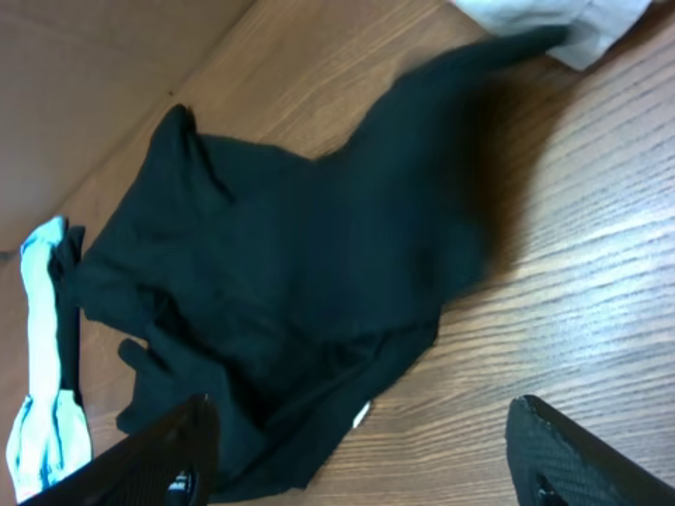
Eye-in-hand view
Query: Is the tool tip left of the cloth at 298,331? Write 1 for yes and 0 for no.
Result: 0
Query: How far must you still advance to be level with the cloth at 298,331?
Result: 264 millimetres
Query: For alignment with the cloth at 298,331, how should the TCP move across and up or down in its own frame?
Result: 57 millimetres to the left / 160 millimetres down
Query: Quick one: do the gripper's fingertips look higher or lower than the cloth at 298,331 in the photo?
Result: lower
